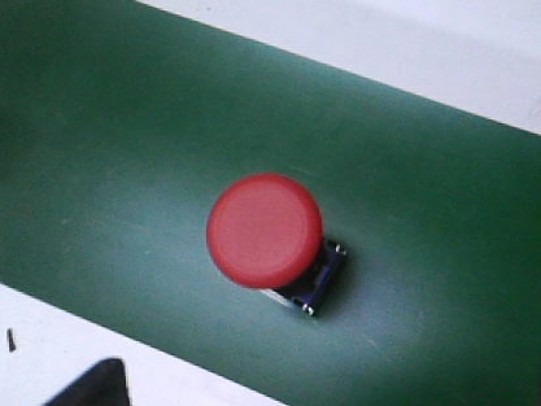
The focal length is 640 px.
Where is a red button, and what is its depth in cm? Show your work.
Position in the image: (265, 221)
Edges: (206, 230), (322, 230)
Span in pixels = 322 - 206 = 116 px
Actual span ~ 3.5 cm
Distance = focal length * actual span / span in pixels = 640 * 3.5 / 116 = 19.3 cm
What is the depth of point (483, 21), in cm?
37.2
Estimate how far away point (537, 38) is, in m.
0.367
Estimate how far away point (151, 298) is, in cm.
27.9
